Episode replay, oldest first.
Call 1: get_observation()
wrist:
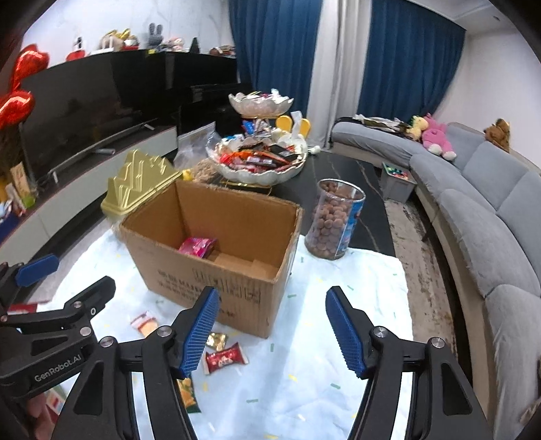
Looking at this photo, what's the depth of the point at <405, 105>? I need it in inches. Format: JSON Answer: {"result_in": 75.9}
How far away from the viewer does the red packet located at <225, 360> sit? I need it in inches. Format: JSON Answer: {"result_in": 9.4}
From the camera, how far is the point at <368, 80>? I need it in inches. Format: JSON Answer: {"result_in": 75.4}
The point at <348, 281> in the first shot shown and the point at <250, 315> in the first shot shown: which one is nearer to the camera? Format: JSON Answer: {"result": "point at <250, 315> in the first shot shown"}
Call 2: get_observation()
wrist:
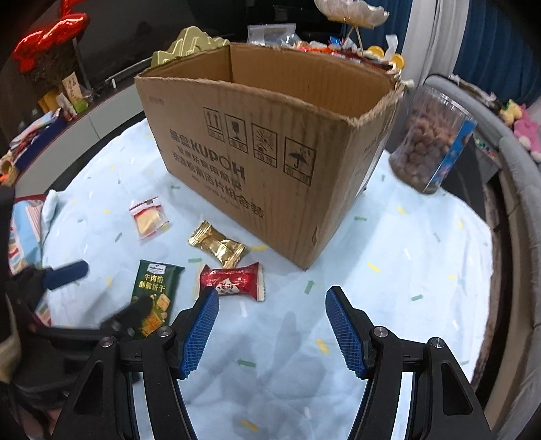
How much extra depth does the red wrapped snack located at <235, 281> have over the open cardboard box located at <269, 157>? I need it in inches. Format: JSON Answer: {"result_in": 2.3}
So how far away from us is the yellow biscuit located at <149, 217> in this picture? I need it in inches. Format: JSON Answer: {"result_in": 8.8}
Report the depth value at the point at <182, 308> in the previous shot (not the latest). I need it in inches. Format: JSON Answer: {"result_in": 12.3}
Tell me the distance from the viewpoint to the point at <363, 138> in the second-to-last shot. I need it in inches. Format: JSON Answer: {"result_in": 64.4}
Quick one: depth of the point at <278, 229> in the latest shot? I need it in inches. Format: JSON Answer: {"result_in": 6.6}
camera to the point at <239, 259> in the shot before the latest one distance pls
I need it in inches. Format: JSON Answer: {"result_in": 16.0}
